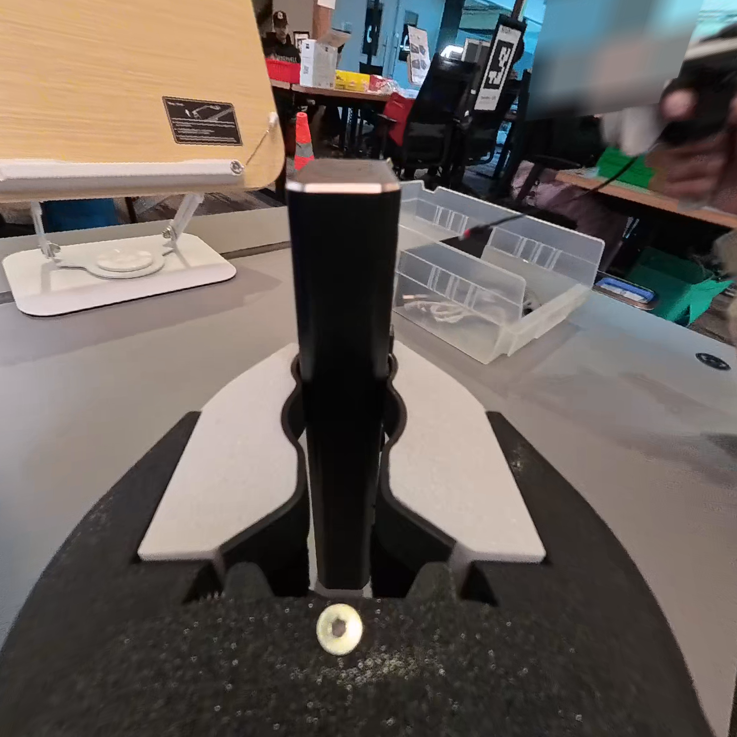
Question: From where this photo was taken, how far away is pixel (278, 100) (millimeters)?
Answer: 2531 mm.

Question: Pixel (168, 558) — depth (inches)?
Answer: 2.3 in.

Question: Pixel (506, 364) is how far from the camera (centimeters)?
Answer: 40.0 cm.

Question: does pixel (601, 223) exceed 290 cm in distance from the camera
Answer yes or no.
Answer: No.

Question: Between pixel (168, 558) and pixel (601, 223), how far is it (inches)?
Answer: 84.9 in.

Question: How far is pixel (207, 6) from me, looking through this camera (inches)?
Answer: 13.8 in.

